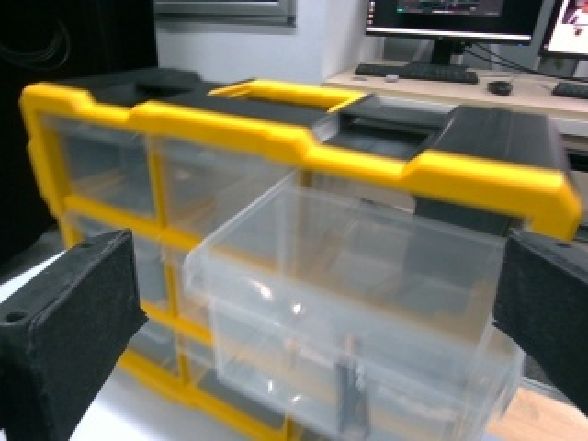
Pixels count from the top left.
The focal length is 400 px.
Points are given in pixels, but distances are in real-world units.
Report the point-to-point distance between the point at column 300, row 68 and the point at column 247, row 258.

approx. 1384 mm

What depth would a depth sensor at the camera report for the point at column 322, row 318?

approx. 137 mm

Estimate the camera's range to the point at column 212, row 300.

approx. 149 mm

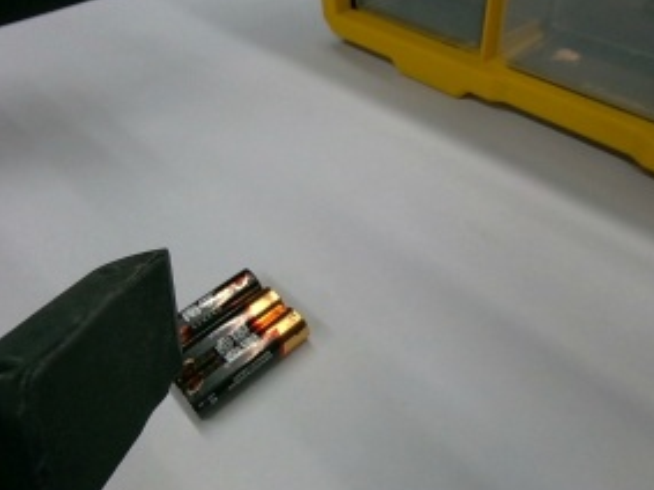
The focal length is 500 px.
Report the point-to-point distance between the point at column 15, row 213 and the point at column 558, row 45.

approx. 292 mm

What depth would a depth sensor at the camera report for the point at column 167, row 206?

approx. 260 mm

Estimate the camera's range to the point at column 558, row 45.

approx. 249 mm

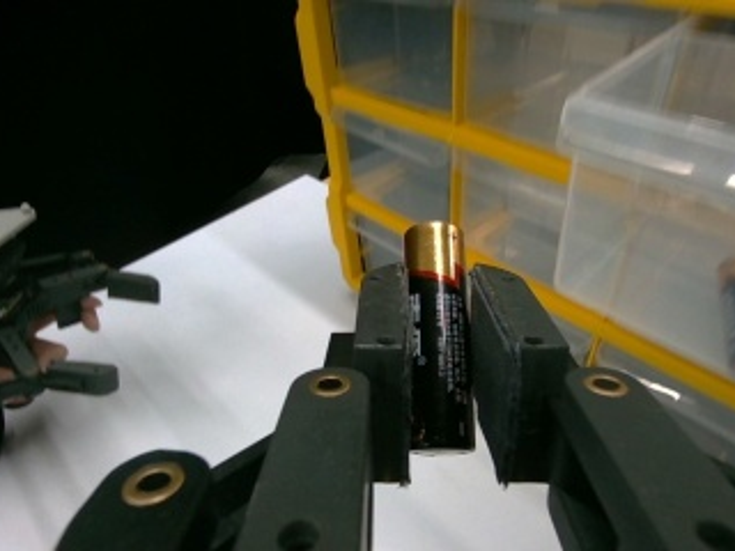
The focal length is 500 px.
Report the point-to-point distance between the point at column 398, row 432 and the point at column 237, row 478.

approx. 23 mm

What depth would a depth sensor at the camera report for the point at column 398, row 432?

approx. 72 mm

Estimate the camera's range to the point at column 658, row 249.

approx. 155 mm

